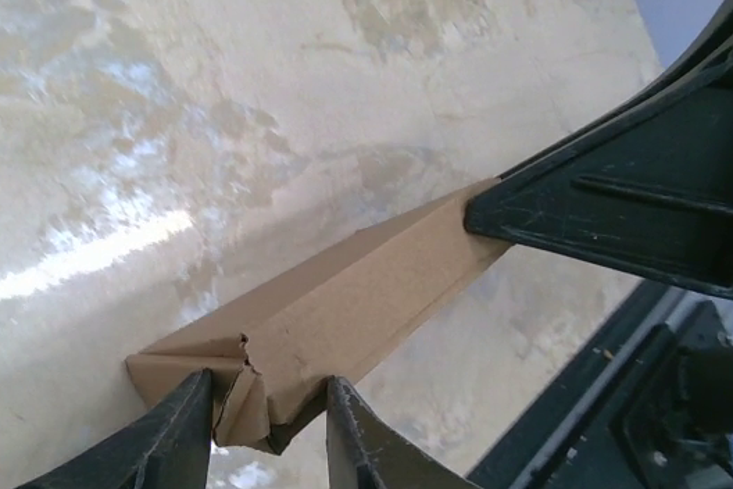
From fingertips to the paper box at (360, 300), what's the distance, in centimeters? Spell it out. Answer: four centimetres
